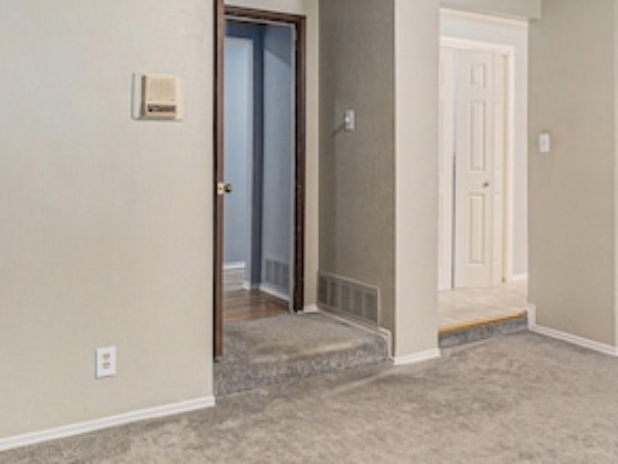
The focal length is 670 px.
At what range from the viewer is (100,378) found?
10.7 feet

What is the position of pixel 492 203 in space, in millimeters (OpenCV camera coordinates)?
(1666, -258, 5878)

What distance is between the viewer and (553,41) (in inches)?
172

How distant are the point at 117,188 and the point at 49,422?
1046 millimetres

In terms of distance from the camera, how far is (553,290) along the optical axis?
4531 millimetres

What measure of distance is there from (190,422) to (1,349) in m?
0.88

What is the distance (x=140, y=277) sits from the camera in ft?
10.9

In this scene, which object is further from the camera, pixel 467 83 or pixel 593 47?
pixel 467 83

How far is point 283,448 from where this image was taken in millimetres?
2994

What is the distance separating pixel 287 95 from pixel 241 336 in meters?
1.87

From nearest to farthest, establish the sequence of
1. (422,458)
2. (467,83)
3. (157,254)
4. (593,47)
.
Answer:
1. (422,458)
2. (157,254)
3. (593,47)
4. (467,83)

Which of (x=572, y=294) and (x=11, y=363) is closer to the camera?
(x=11, y=363)

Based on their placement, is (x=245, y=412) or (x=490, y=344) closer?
(x=245, y=412)

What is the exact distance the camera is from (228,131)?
6.35 m

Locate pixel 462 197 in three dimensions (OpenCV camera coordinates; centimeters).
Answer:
(138, -31, 582)

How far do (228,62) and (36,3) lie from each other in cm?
322

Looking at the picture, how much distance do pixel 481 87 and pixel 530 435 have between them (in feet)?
11.7

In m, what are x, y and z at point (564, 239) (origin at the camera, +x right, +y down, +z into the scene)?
(1.75, 0.05, 4.41)

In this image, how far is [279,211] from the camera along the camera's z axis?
211 inches

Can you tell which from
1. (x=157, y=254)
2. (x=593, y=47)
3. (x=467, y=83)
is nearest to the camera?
(x=157, y=254)

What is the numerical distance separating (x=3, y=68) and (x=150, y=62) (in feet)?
1.99

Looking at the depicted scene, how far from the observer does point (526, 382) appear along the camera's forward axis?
3.67 meters

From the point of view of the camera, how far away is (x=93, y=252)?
319cm
